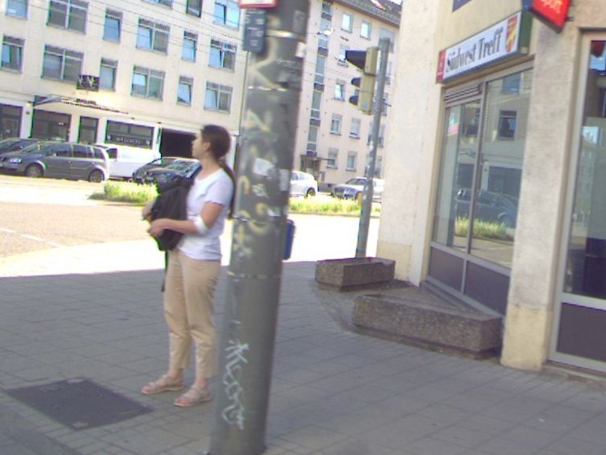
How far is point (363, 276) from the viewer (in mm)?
9797

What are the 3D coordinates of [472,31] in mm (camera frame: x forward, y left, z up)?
(9233, -2038, 2270)

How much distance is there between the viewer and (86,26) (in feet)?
157

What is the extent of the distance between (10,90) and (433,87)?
126 ft

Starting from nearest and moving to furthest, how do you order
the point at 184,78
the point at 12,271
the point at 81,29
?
1. the point at 12,271
2. the point at 81,29
3. the point at 184,78

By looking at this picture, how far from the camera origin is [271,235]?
4035 millimetres

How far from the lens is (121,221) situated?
17.6 metres

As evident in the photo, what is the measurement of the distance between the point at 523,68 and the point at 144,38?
46059 mm

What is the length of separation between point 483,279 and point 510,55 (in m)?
2.33

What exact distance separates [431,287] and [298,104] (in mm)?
6645

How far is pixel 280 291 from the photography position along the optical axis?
409cm

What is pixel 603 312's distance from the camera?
5.70m

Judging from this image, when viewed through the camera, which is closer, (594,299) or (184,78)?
(594,299)

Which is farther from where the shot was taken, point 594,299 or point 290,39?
point 594,299

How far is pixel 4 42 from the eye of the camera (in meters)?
44.4

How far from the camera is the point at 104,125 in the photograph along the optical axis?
49914mm

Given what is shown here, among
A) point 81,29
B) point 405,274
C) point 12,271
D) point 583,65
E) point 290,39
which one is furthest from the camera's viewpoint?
point 81,29

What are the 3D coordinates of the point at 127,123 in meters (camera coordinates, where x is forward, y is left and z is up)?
(51.13, 10.42, 6.19)

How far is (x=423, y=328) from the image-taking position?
6634 millimetres

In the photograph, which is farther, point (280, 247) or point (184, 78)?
point (184, 78)

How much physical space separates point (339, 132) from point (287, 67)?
62.9 metres

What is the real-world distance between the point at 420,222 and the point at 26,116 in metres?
39.4

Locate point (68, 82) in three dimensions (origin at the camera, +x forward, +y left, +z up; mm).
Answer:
(47328, 12844, 7866)
